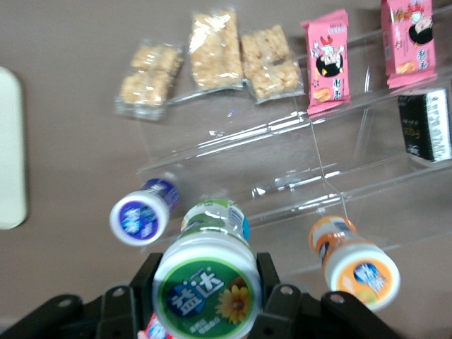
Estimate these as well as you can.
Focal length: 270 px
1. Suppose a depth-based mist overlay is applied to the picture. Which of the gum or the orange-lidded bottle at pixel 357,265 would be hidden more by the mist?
the orange-lidded bottle
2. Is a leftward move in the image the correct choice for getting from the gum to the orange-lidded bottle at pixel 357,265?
no
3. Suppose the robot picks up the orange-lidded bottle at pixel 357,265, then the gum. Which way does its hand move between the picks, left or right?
left
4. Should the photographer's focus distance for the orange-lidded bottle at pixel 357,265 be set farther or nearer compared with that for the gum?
farther
